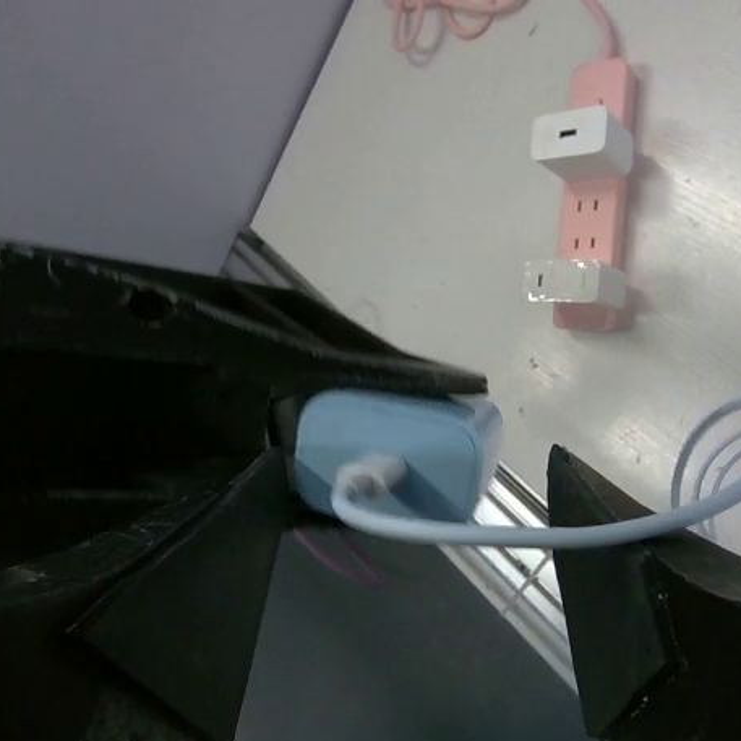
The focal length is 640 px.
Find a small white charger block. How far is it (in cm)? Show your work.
Location: (582, 145)
Endpoints: (530, 148), (633, 139)
Apparent span = √((633 − 530)² + (148 − 139)²) = 103 px
Physical span ≈ 7.3 cm
Depth = focal length × physical span ÷ apparent span = 640 × 7.3 ÷ 103 = 45.4 cm
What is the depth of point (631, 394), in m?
0.484
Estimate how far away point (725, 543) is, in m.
0.444
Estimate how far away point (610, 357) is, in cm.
49.4
